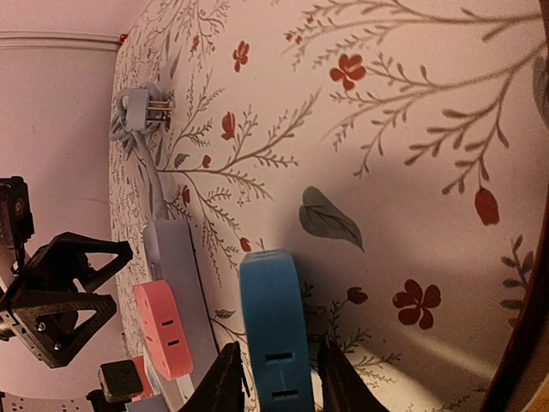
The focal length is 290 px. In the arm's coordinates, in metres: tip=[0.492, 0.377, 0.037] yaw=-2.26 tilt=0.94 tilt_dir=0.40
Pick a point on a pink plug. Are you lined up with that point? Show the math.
Pink plug: at (160, 324)
Where the gripper would land if lowered straight down: (328, 331)
Gap right in the picture ≈ -0.090 m
Gap up in the picture ≈ -0.020 m (as if seen from straight overhead; perspective puts the point's pixel above the landing spot)
Picture right, in the arm's axes = (cos(yaw), sin(yaw)) = (cos(-2.26), sin(-2.26)) = (-0.636, -0.772)
Picture up, in the arm's axes = (-sin(yaw), cos(yaw)) = (0.772, -0.636)
Move = gap right × picture right + gap up × picture up = -0.090 × (-0.636, -0.772) + (-0.020) × (0.772, -0.636) = (0.042, 0.082) m
Goal = tip + move = (0.492, 0.377) + (0.042, 0.082) = (0.534, 0.459) m
Distance to move = √(0.042² + 0.082²) = 0.092 m
Lined up (within 0.02 m)? 0.092 ≥ 0.02, so no
